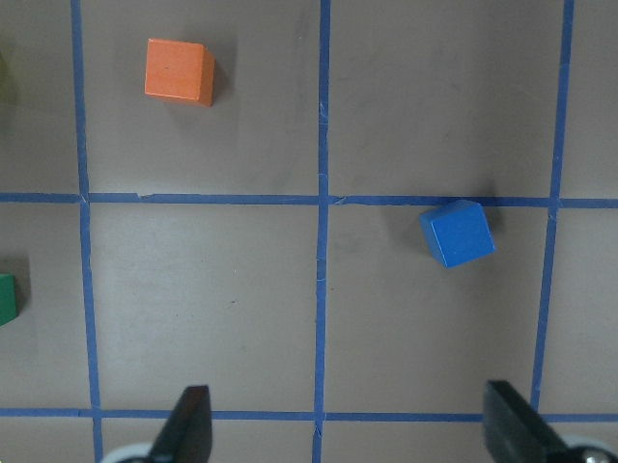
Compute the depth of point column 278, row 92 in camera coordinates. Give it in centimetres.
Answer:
~44.4 cm.
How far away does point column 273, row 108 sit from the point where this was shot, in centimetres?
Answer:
~44.7 cm.
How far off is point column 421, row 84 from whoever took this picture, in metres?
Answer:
~0.443 m.
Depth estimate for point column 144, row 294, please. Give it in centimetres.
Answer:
~47.4 cm.
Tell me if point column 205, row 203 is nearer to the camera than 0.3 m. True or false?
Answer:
False.
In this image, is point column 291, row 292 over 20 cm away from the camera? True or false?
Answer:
True.
